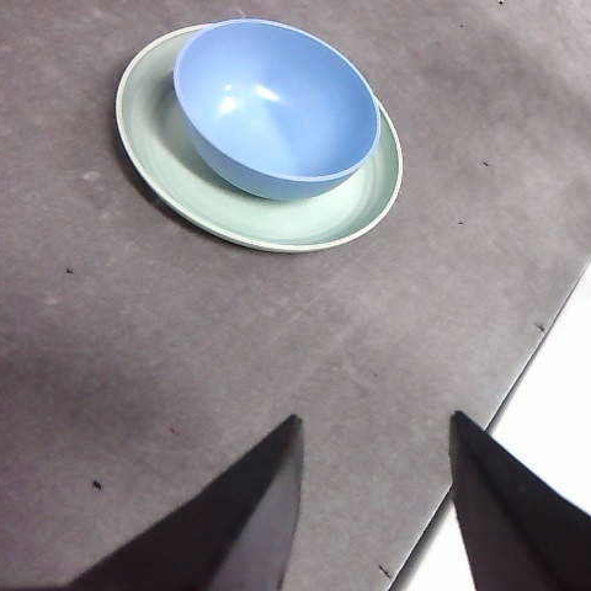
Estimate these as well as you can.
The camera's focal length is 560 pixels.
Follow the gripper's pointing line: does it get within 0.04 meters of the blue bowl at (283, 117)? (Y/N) N
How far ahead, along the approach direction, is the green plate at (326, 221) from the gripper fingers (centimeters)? 29.7 centimeters
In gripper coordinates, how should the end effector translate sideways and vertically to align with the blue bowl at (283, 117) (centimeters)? left 7.4 centimeters and up 4.9 centimeters
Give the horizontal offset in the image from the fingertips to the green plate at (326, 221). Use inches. left 1.5 inches
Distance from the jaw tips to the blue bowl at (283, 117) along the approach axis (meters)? 0.348 meters
